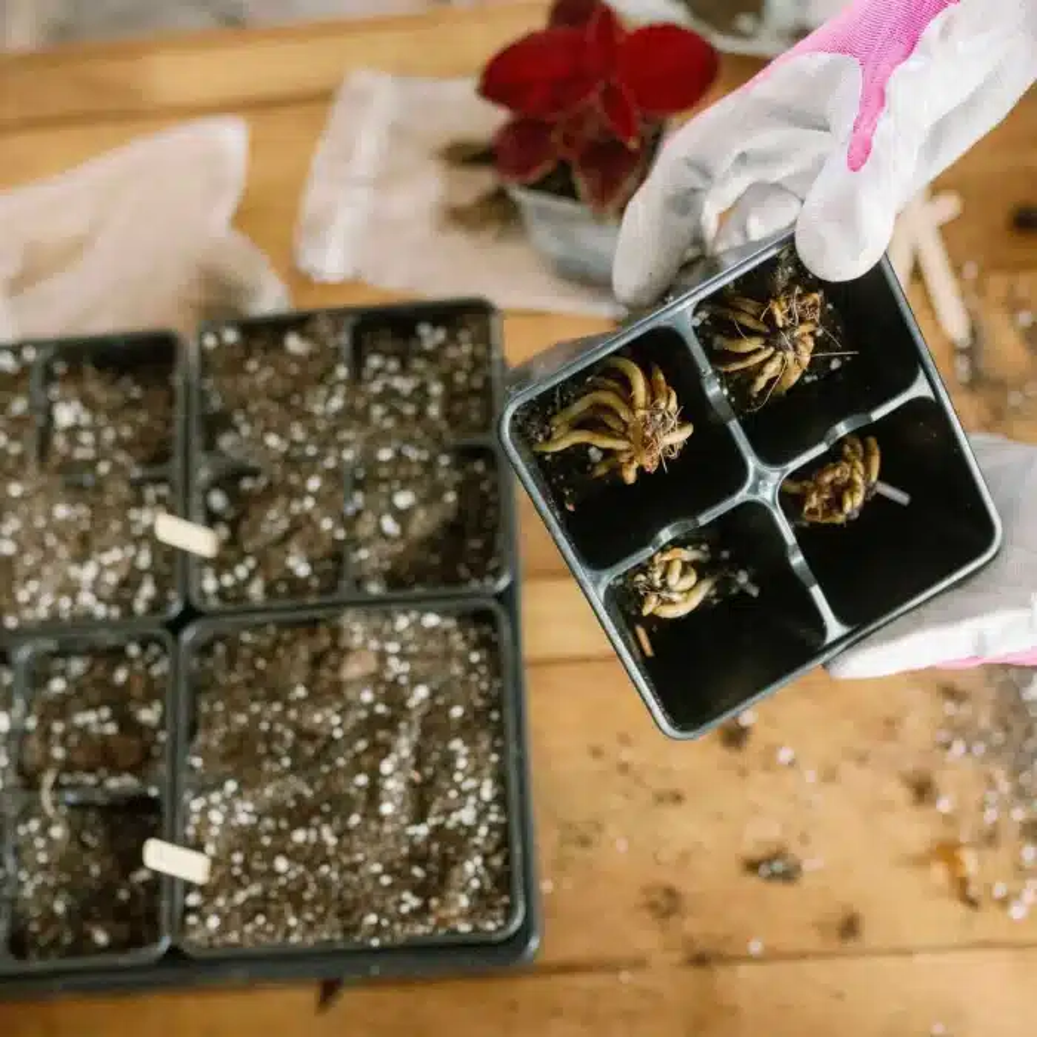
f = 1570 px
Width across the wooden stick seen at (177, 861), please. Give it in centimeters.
1.2

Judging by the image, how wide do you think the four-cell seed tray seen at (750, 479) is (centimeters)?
12.8

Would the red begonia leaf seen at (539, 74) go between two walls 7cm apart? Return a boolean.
true

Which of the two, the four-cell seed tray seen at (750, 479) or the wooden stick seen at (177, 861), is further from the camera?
wooden stick

